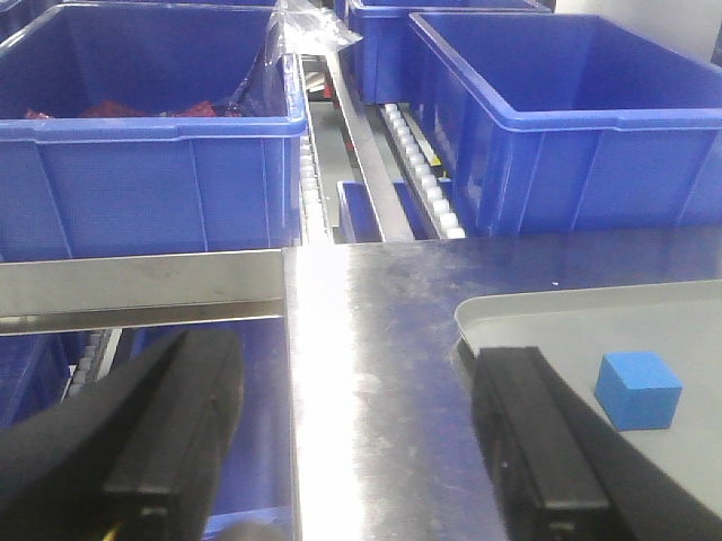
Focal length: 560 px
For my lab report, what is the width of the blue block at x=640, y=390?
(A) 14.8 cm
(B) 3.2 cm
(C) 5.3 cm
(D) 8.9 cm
(C)
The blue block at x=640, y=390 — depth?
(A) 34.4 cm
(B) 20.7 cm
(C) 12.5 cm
(A)
